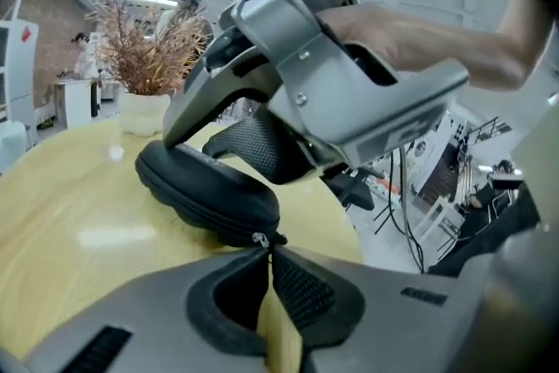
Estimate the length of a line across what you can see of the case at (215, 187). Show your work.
True span ≈ 5.4 cm
Edges: (195, 226), (227, 165)
Span in the image = √((227 - 195)² + (226 - 165)²) = 69 px
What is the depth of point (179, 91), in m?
0.104
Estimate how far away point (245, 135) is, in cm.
13.9
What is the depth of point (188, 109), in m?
0.100
